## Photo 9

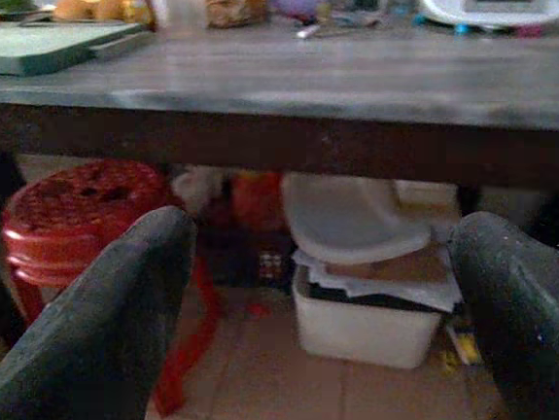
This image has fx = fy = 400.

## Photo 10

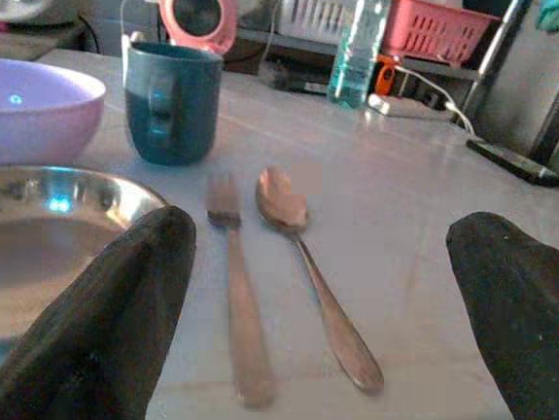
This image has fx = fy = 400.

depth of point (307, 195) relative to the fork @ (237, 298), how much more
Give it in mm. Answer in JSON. {"value_mm": 129}
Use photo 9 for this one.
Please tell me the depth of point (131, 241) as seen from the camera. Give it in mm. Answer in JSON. {"value_mm": 77}
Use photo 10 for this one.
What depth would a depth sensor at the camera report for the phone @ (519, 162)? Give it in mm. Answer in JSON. {"value_mm": 566}
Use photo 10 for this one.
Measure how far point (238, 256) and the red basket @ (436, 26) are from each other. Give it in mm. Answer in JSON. {"value_mm": 763}
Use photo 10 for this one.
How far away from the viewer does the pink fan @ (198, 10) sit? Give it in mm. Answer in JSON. {"value_mm": 658}
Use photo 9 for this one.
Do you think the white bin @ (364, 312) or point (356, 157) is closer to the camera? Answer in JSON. {"value": "point (356, 157)"}
